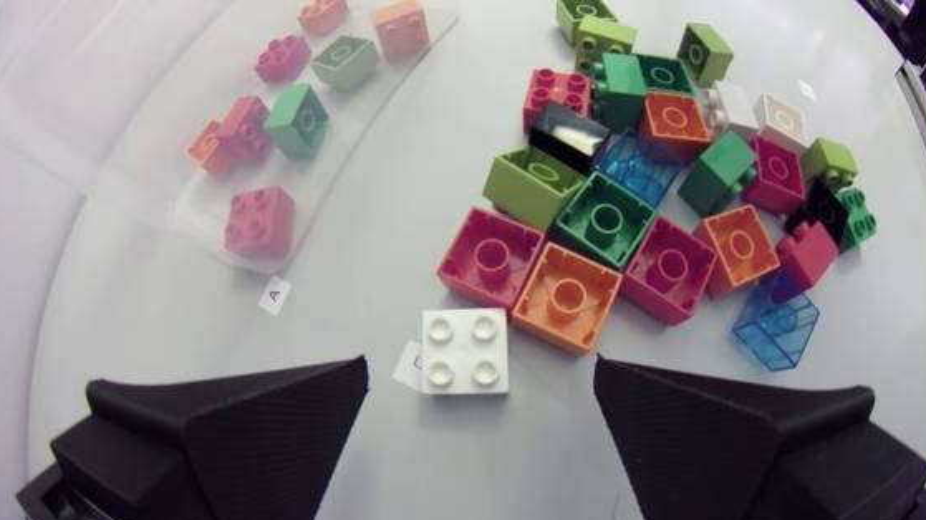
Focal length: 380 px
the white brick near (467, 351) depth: 13 cm
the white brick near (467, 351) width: 3 cm
